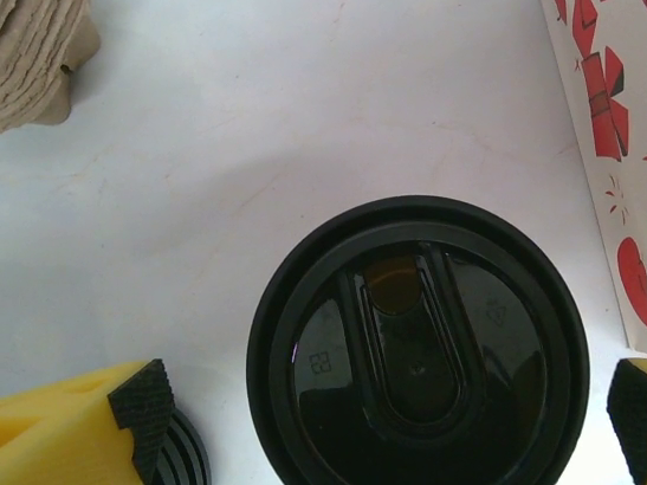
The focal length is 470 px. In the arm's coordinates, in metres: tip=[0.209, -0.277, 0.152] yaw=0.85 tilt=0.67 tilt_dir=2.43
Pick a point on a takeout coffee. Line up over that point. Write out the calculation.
Takeout coffee: at (416, 354)
Going straight down, the gripper lands at: (388, 371)
Gap right in the image ≈ 0.007 m
Gap up in the image ≈ 0.004 m
Image right, in the arm's axes = (cos(yaw), sin(yaw)) = (cos(0.85), sin(0.85)) = (0.660, 0.751)
Image up, in the arm's axes = (-sin(yaw), cos(yaw)) = (-0.751, 0.660)
Move = gap right × image right + gap up × image up = 0.007 × (0.660, 0.751) + 0.004 × (-0.751, 0.660) = (0.002, 0.008) m
Target = tip + move = (0.209, -0.277) + (0.002, 0.008) = (0.211, -0.269) m
Distance to move = √(0.002² + 0.008²) = 0.008 m
Already lined up (within 0.02 m)? 0.008 < 0.02, so yes
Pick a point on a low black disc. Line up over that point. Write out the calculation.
Low black disc: at (183, 465)
Going straight down, the gripper lands at: (388, 371)
Gap right in the image ≈ -0.085 m
Gap up in the image ≈ -0.046 m
Image right, in the arm's axes = (cos(yaw), sin(yaw)) = (cos(0.85), sin(0.85)) = (0.660, 0.751)
Image up, in the arm's axes = (-sin(yaw), cos(yaw)) = (-0.751, 0.660)
Move = gap right × image right + gap up × image up = -0.085 × (0.660, 0.751) + (-0.046) × (-0.751, 0.660) = (-0.022, -0.094) m
Target = tip + move = (0.209, -0.277) + (-0.022, -0.094) = (0.187, -0.371) m
Distance to move = √((-0.022)² + (-0.094)²) = 0.097 m
Already lined up (within 0.02 m)? 0.097 ≥ 0.02, so no
